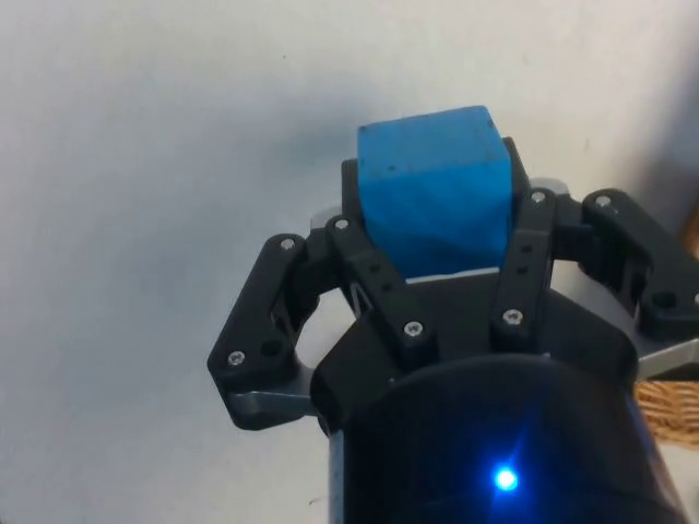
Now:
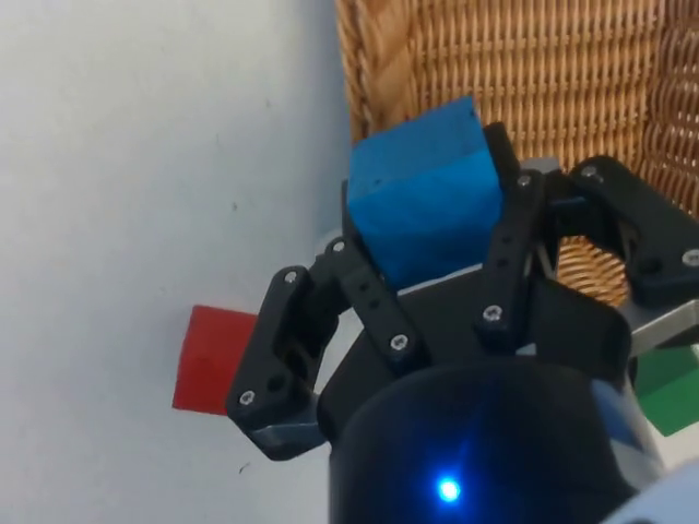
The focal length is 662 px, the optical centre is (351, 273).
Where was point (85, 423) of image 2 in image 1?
[181, 411]
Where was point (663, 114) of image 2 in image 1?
out of view
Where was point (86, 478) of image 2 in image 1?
[139, 472]
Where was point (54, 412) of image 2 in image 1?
[154, 390]
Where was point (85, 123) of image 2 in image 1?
[398, 103]
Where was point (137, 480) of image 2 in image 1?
[194, 488]
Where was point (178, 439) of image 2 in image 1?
[269, 455]
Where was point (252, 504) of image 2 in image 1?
out of view
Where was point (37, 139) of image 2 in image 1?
[338, 100]
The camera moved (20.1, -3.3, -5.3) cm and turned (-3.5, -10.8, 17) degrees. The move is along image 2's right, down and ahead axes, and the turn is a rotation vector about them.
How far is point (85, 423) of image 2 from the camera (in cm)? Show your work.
In image 1: (181, 411)
Lens distortion: small
Corrected for the turn = (181, 411) rotated by (3.5, 10.8, -17) degrees = (349, 391)
Parallax in x = 349 - 85 = 264 px
Pixels from centre = 349 - 351 = -2 px
Depth = (focal length × move right - pixels from centre × move ahead) / parallax = (662 × 20.1 - (-2) × (-5.3)) / 264 = (13306.2 - 10.6) / 264 = 13295.6 / 264 = 50.4 cm
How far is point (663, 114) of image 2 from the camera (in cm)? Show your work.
In image 1: out of view, so can't triangulate
Estimated depth ≈ 35.2 cm
